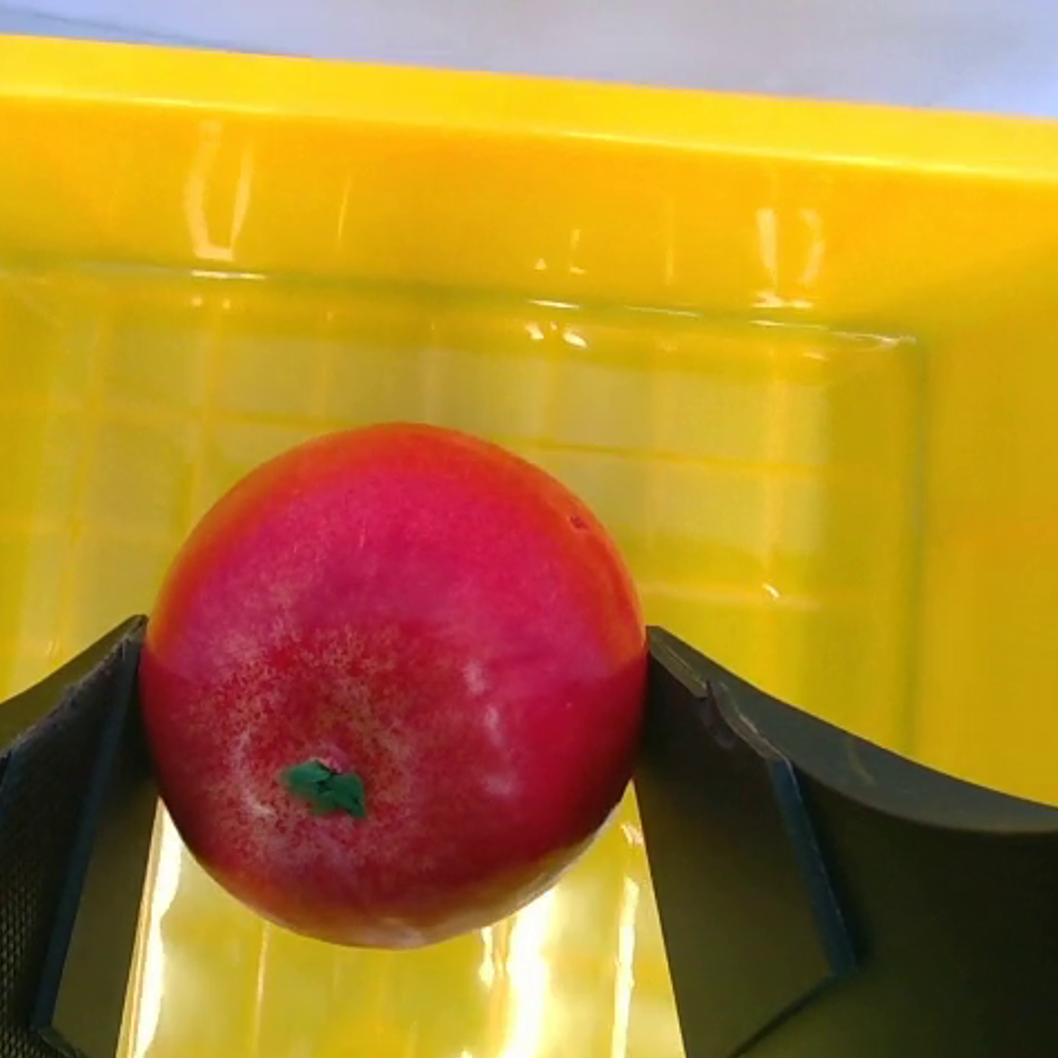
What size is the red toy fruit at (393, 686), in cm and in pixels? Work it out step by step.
Real size ≈ 6.7 cm
Opposite edges: (393, 426), (393, 945)
Size in pixels = 945 - 426 = 519 px
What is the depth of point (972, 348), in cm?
17.6
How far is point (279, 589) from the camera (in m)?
0.104
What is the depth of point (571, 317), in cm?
18.9
